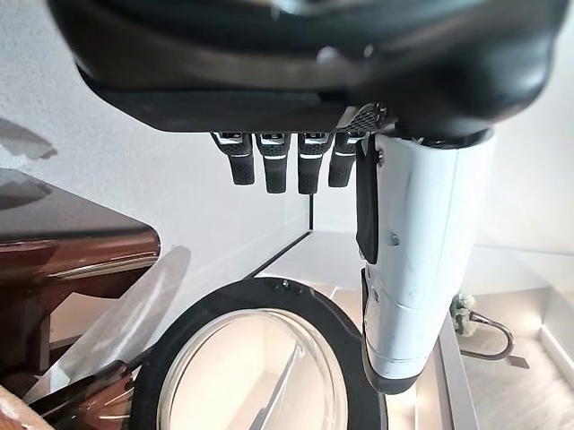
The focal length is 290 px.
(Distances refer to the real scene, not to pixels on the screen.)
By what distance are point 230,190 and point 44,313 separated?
0.779 meters

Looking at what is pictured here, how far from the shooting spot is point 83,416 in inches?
13.41

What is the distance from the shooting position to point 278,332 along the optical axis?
0.483 metres

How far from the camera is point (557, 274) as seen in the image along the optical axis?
133.1 centimetres

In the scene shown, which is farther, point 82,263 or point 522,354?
point 522,354

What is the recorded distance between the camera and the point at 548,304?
1.316 m

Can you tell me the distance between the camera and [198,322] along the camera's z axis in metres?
0.565

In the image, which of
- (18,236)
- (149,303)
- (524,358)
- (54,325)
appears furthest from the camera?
(524,358)

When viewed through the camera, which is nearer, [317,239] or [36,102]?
[36,102]

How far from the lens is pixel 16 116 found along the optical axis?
0.491 meters

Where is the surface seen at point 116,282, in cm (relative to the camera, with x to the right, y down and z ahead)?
(-21.9, 8.8, 35.1)

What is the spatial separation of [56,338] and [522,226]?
1.692 metres

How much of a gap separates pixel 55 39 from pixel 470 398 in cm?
103.5

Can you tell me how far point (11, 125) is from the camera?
487mm

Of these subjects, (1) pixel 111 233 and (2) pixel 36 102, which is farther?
(2) pixel 36 102

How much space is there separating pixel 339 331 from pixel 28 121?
0.659 metres

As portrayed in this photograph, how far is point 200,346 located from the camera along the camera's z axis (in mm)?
512

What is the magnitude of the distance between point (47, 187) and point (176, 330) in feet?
1.093

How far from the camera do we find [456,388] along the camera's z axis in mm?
590

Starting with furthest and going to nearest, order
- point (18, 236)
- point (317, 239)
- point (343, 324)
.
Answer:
1. point (317, 239)
2. point (343, 324)
3. point (18, 236)

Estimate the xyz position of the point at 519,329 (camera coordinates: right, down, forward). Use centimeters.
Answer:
(103.3, 54.9, 133.7)

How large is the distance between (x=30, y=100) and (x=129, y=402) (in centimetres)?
53.1

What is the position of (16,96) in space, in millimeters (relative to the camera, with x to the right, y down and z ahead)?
(-478, -196, 488)
